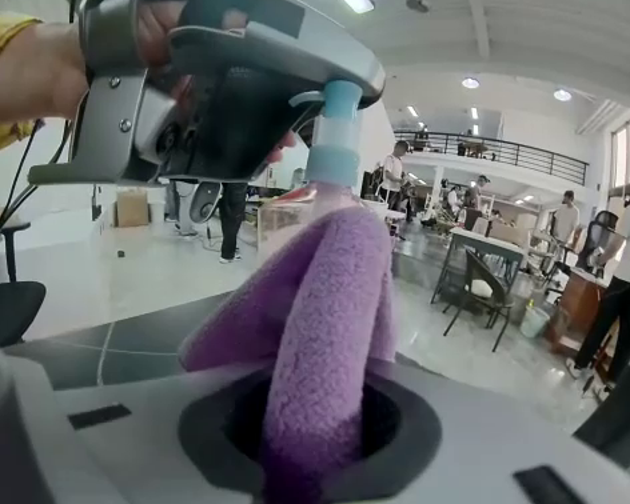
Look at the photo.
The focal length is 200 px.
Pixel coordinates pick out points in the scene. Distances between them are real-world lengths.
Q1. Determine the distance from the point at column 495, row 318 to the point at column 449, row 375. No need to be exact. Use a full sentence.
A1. The distance from the point at column 495, row 318 to the point at column 449, row 375 is 3 ft.

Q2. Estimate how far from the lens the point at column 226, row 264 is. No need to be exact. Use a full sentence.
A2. The point at column 226, row 264 is at a depth of 7 ft.

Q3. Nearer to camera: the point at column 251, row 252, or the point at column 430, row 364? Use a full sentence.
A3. Of the two, the point at column 251, row 252 and the point at column 430, row 364, the one nearest the camera is the point at column 430, row 364.

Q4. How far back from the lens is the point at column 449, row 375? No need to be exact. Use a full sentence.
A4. In camera coordinates, the point at column 449, row 375 has a depth of 3 ft.

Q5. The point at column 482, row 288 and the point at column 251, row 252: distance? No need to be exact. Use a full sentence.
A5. The distance separating the point at column 482, row 288 and the point at column 251, row 252 is roughly 8 ft.

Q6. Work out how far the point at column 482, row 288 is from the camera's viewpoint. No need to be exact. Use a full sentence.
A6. In camera coordinates, the point at column 482, row 288 has a depth of 4 ft.

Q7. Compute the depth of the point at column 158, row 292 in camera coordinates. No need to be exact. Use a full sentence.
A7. The distance between the lens and the point at column 158, row 292 is 5 ft.

